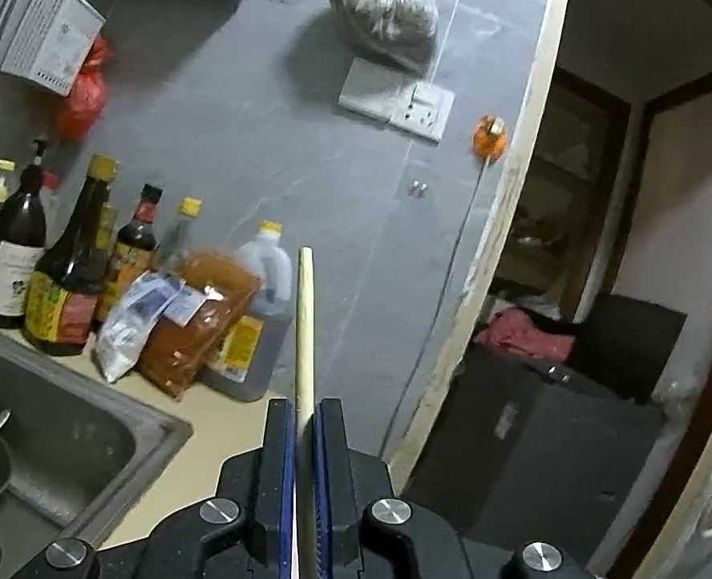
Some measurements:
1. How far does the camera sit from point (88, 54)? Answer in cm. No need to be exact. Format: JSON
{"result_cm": 63}
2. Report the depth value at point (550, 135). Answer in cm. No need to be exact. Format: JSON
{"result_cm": 204}
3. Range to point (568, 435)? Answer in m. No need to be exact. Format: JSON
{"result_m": 1.17}
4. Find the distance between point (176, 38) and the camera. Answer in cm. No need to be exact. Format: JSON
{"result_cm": 71}
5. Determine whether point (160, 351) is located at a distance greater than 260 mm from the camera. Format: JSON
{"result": true}
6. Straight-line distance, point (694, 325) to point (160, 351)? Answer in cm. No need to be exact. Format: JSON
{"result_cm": 142}
